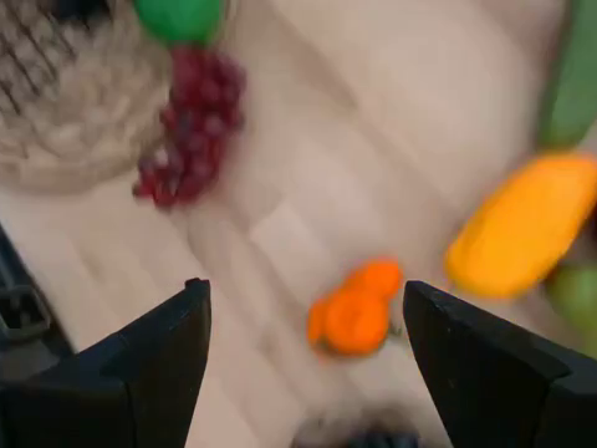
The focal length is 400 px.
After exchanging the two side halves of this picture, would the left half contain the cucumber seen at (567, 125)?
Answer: Yes.
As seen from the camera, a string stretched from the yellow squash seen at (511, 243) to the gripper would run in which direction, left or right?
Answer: Left.
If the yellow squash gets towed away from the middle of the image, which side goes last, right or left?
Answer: Left.
